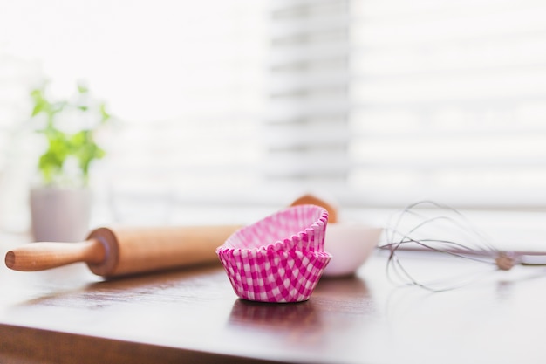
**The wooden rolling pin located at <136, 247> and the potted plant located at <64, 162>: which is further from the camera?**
The potted plant.

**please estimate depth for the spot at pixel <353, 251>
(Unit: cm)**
85.5 cm.

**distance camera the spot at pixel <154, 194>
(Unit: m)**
1.286 m.

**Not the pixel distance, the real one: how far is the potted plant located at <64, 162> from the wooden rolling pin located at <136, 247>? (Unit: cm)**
41.3 cm.

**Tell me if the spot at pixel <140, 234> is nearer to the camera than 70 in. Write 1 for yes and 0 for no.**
1

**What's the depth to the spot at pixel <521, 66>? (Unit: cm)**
111.7 cm.

